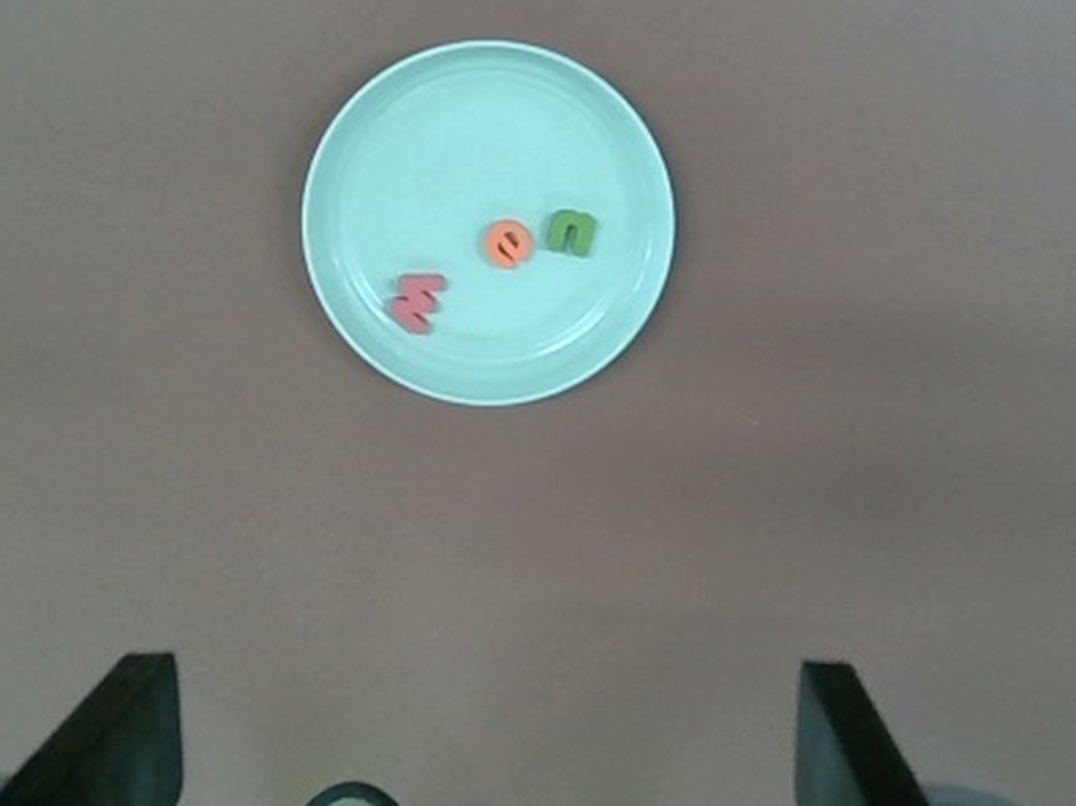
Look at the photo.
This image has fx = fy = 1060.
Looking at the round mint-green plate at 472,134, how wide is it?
Something like 0.198m.
